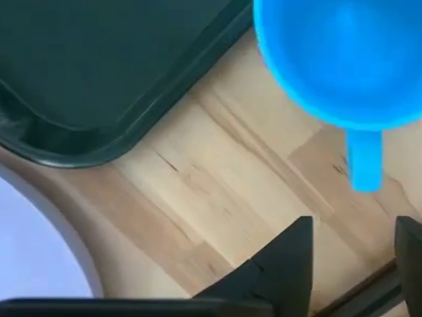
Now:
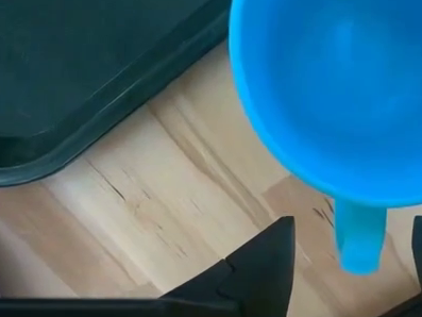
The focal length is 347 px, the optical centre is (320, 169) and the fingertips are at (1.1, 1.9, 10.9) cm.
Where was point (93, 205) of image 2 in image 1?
[153, 179]
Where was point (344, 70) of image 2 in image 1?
[345, 45]
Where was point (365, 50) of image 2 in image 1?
[360, 26]
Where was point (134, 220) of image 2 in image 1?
[187, 189]
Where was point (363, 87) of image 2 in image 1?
[362, 57]
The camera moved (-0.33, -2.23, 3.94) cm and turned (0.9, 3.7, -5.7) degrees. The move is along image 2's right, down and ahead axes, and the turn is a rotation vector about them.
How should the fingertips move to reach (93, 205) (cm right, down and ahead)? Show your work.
In image 1: (153, 179)
Lens distortion: small
With the camera's turn undone = (153, 179) rotated by (-0.9, -3.7, 5.7) degrees = (124, 167)
Parallax in y = 167 - 205 = -38 px
Pixels from centre = 167 - 169 = -2 px
Depth = (focal length * move down - pixels from centre * move ahead) / parallax = (347 * (-2.23) - (-2) * 3.94) / (-38) = (-773.81 - (-7.88)) / (-38) = -765.93 / (-38) = 20.2 cm
Right of the camera ~ -13.4 cm
Down from the camera ~ 2.1 cm
Offset = (right, down, depth) - fingertips = (-13.4, 2.1, 20.2) - (1.1, 1.9, 10.9) = (-14.5, 0.2, 9.3) cm
Between the fingers? no
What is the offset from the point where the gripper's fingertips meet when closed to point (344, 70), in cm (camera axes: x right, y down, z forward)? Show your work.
In image 1: (345, 45)
Lens distortion: small, but the parallax is too slight for a reliable depth
Estimated depth ~ 17.1 cm
Right of the camera = (x - centre x) * depth / focal length = (344 - 320) * 17.1 / 347 = 1.2 cm
Down from the camera = (y - centre y) * depth / focal length = (70 - 169) * 17.1 / 347 = -4.9 cm
Offset = (right, down, depth) - fingertips = (1.2, -4.9, 17.1) - (1.1, 1.9, 10.9) = (0.1, -6.8, 6.2) cm
Between the fingers? no
